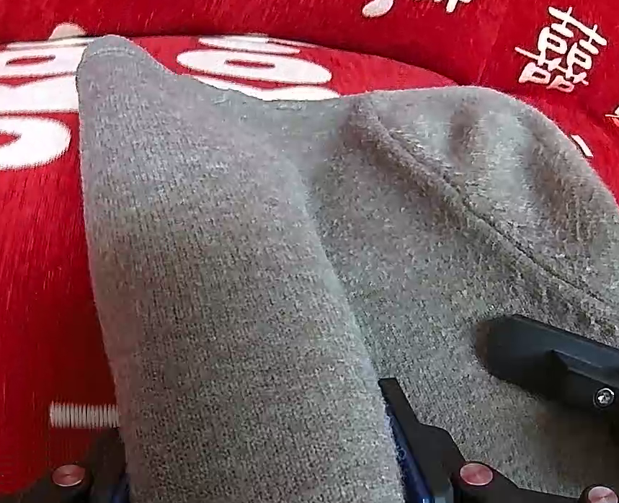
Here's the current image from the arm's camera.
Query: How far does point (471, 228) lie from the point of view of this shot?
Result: Its depth is about 6.1 inches.
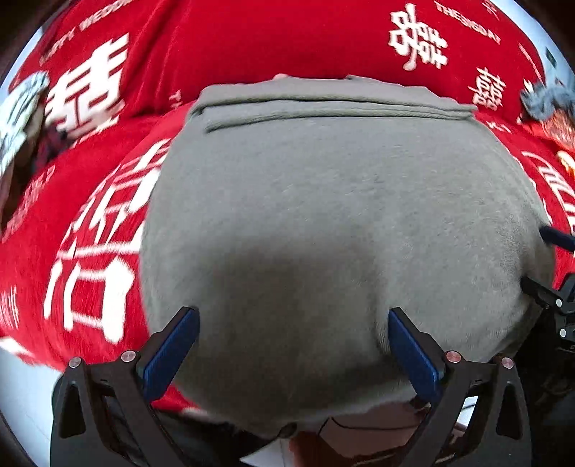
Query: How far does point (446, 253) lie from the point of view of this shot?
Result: Its depth is about 4.1 inches.
